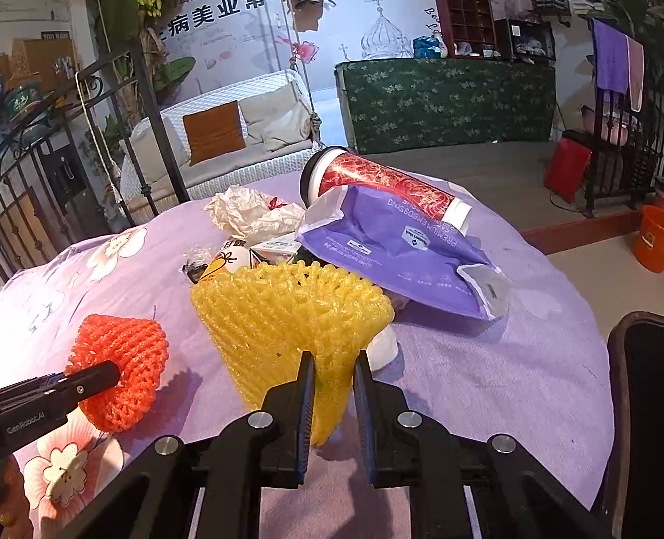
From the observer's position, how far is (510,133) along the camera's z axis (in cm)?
215.1

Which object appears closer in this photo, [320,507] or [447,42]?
[320,507]

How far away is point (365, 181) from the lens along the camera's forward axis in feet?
0.990

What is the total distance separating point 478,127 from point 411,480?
2.675 metres

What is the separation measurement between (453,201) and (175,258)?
36.4 cm

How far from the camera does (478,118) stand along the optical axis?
82.22 inches

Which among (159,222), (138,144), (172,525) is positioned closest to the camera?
(172,525)

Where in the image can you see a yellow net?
(291, 323)

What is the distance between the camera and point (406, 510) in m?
0.117

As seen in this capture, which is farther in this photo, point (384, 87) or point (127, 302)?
point (384, 87)

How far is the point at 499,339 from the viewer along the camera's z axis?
19.5cm

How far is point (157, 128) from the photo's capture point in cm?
77.6

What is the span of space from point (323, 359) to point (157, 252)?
0.415 meters

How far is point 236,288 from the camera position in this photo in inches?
5.18

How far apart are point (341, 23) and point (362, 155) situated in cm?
121.8

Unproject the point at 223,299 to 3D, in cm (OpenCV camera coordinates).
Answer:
(-5.0, 1.3, 13.4)

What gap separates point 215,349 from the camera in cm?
25.1

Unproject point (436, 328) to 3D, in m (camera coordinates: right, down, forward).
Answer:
(0.077, 0.043, 0.216)
